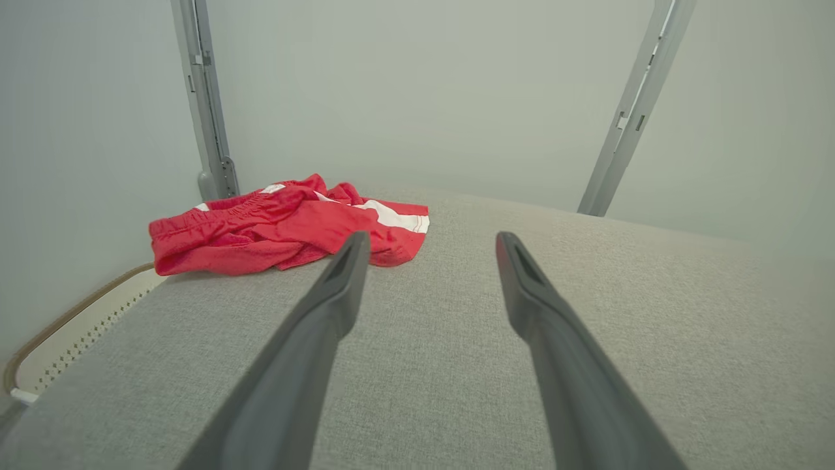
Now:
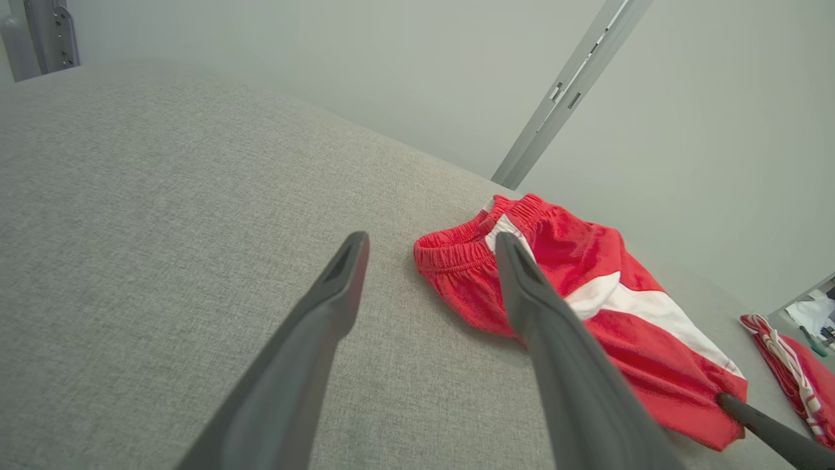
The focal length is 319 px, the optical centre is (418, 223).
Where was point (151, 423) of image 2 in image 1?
[418, 400]
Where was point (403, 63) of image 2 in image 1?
[476, 134]
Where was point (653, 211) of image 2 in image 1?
[763, 206]
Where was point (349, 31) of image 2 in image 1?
[429, 121]
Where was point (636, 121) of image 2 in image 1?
[711, 125]
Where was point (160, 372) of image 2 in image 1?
[412, 371]
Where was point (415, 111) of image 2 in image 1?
[493, 168]
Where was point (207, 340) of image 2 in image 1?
[430, 351]
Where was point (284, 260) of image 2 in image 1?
[454, 299]
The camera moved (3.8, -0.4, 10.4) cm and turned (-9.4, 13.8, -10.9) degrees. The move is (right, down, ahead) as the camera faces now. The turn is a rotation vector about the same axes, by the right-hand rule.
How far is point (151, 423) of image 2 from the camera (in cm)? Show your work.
In image 1: (418, 400)
Lens distortion: too large to triangulate
Depth ≈ 12.8 cm
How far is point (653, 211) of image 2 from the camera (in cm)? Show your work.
In image 1: (763, 206)
Lens distortion: too large to triangulate
Depth ≈ 80.3 cm
